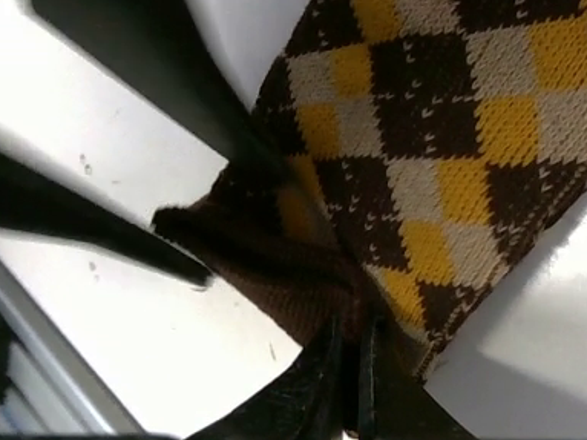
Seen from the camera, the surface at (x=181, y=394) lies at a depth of 22.1 centimeters.
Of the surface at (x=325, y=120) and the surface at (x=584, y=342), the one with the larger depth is the surface at (x=325, y=120).
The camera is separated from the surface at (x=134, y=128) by 21.9 centimeters.
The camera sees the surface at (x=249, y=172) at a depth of 15.3 centimeters.
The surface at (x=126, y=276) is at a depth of 23.7 centimeters.
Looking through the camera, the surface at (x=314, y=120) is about 14.3 centimeters away.
